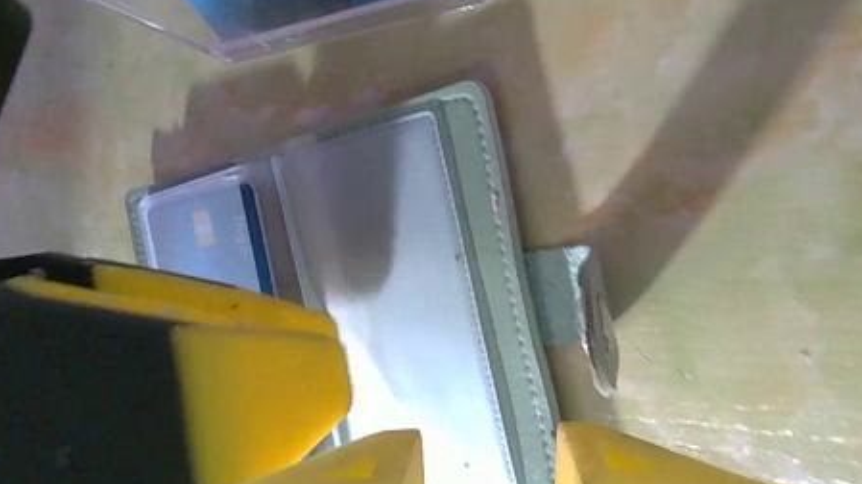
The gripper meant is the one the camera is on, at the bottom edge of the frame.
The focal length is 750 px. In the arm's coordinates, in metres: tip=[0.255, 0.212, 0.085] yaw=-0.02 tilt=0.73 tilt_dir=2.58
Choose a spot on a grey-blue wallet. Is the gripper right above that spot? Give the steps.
Grey-blue wallet: at (432, 304)
Spot straight below the gripper: (707, 324)
Gap right in the image ≈ -0.065 m
Gap up in the image ≈ -0.002 m
Image right, in the arm's axes = (cos(yaw), sin(yaw)) = (cos(-0.02), sin(-0.02)) = (1.000, -0.020)
Image up, in the arm's axes = (-sin(yaw), cos(yaw)) = (0.020, 1.000)
Move = gap right * image right + gap up * image up = -0.065 * (1.000, -0.020) + (-0.002) * (0.020, 1.000) = (-0.065, -0.001) m
Target = tip + move = (0.255, 0.212) + (-0.065, -0.001) = (0.190, 0.211) m
Length of the move = sqrt((-0.065)^2 + (-0.001)^2) = 0.065 m
Lined up (within 0.02 m)? 0.065 >= 0.02, so no
